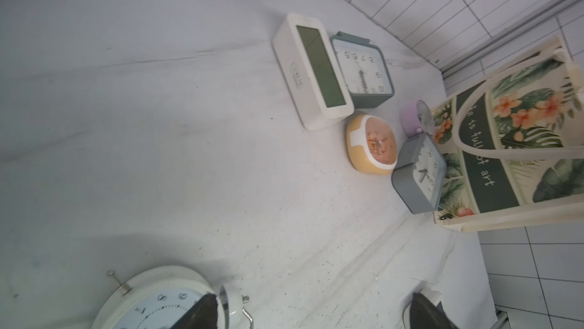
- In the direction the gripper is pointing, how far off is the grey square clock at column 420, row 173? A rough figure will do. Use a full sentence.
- Ignoring sideways offset, the grey square clock at column 420, row 173 is ahead of the fingertips along the approach axis by 0.31 metres.
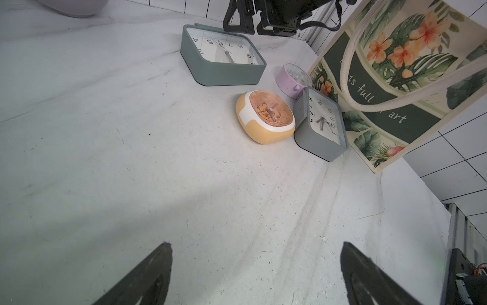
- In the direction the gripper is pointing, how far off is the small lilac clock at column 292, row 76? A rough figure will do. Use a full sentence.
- Ignoring sideways offset, the small lilac clock at column 292, row 76 is ahead of the fingertips along the approach axis by 0.38 metres.
